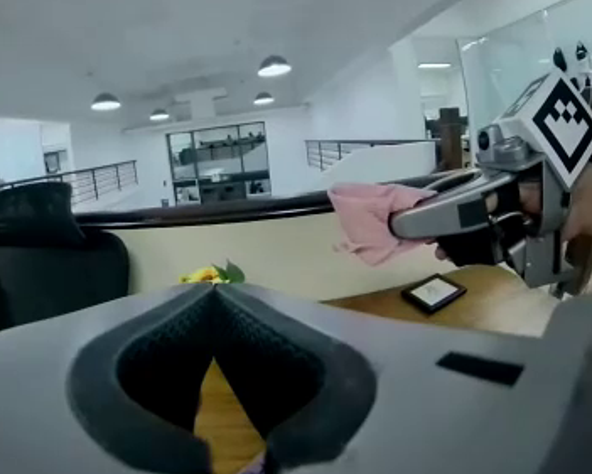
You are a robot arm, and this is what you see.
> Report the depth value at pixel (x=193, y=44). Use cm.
Close to 327.8 cm.
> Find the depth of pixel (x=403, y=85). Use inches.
Maybe 119.4 in.
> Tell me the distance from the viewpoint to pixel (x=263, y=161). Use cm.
I'd say 569.4 cm.
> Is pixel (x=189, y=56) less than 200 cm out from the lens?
no
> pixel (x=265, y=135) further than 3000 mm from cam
yes
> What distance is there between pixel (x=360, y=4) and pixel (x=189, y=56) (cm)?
About 314.3 cm.
